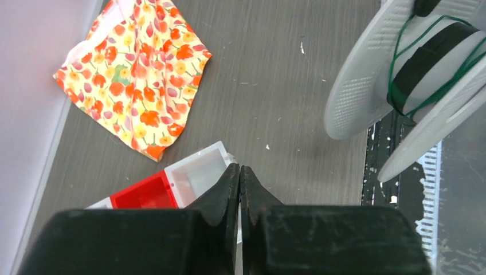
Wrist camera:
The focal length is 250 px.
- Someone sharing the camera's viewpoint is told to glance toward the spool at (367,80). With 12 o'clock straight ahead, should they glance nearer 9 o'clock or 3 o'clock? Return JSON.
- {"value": "3 o'clock"}
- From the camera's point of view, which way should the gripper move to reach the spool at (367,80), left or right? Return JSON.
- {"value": "right"}
